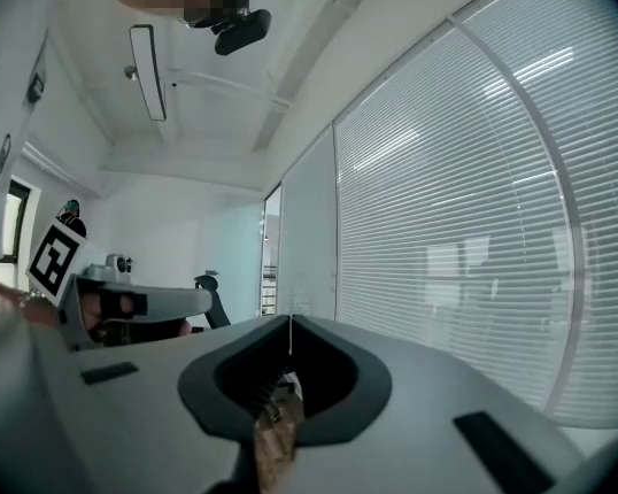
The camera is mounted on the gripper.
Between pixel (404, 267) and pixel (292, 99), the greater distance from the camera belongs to pixel (292, 99).
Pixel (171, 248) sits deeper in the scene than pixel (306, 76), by forty-seven centimetres.
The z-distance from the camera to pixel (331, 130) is one hundred twenty-seven centimetres.
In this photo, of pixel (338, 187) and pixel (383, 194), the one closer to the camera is pixel (383, 194).
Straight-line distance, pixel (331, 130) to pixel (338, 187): fifty-seven centimetres.
